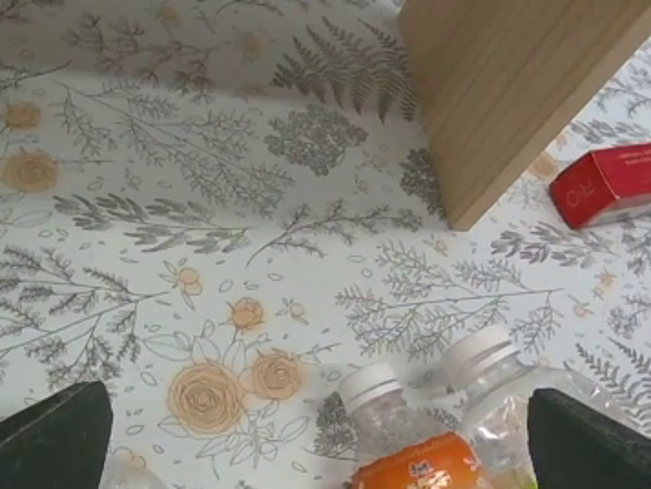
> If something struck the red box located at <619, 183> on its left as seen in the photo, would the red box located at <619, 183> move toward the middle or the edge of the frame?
the edge
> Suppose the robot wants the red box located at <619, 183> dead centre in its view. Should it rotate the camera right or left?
right
